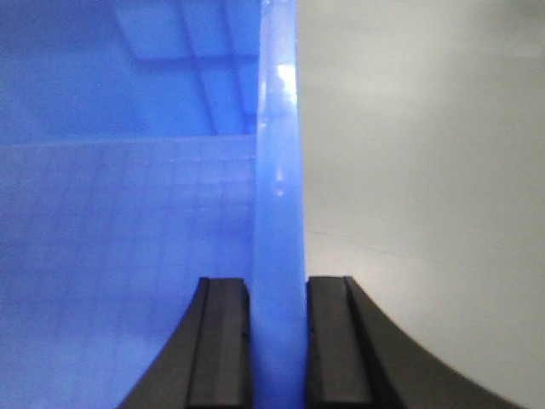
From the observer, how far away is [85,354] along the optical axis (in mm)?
268

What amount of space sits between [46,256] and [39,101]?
112 mm

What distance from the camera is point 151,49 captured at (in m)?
0.266

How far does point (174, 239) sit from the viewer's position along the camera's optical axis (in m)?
0.303

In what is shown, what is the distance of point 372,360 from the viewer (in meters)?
0.082

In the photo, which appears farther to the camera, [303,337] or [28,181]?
[28,181]

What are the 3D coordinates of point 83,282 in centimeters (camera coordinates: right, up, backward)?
(-13.0, -6.3, -29.3)

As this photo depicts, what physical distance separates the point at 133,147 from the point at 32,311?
0.138m

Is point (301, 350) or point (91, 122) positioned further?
point (91, 122)

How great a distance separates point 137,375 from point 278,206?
18.6 centimetres

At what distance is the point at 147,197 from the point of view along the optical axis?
321 mm

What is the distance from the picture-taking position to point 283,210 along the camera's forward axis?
0.130 m

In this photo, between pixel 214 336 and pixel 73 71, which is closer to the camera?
pixel 214 336

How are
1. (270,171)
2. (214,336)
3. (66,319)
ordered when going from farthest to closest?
(66,319)
(270,171)
(214,336)

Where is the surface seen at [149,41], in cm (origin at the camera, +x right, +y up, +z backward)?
(-7.6, 9.3, -26.2)

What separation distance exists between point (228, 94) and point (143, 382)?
0.241 meters

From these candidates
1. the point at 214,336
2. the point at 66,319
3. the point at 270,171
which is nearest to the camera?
the point at 214,336

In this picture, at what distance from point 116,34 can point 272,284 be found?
0.702 ft

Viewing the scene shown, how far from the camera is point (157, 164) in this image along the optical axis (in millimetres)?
333

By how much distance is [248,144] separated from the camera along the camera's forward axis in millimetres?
336

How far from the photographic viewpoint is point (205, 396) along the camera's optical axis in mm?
75

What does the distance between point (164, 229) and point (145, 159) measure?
0.065 meters

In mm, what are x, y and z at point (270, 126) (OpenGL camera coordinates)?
(-1, 23, -150)
